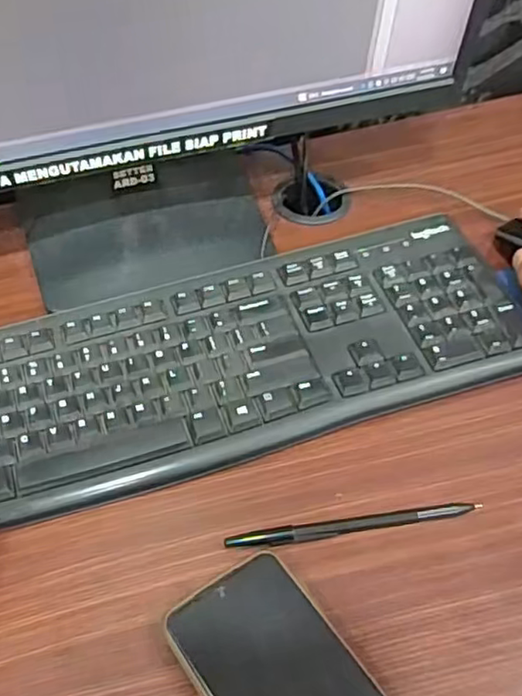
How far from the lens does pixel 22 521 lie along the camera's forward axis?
1.155 feet

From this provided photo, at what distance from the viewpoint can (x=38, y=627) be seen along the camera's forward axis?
317 millimetres

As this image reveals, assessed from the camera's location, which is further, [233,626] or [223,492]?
[223,492]

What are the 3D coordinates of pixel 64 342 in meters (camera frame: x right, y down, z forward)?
(-0.139, -0.003, 0.422)

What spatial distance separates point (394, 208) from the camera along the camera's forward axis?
1.805 ft

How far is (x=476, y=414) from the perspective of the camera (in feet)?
1.37

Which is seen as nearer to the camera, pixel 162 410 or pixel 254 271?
pixel 162 410

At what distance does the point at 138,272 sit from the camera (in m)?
0.48

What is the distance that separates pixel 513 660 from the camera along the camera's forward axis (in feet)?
1.07

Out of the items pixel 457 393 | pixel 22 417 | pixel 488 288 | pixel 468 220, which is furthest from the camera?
pixel 468 220

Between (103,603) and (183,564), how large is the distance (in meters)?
0.05

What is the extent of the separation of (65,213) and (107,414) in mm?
216

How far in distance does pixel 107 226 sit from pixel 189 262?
0.08 metres

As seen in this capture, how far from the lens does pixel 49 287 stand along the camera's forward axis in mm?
475

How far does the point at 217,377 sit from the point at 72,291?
14.5 cm

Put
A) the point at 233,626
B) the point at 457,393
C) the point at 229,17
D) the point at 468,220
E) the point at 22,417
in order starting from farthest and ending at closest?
the point at 229,17
the point at 468,220
the point at 457,393
the point at 22,417
the point at 233,626

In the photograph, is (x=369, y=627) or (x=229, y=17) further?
(x=229, y=17)

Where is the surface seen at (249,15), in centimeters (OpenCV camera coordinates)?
(-1.7, -32.0, 65.9)

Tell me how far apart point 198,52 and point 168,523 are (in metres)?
0.52

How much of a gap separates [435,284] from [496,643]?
9.51 inches

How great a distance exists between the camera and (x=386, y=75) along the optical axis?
0.49m

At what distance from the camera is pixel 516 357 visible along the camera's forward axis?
43.6 cm

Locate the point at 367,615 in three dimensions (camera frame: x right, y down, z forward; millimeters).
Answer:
(59, 149, 335)
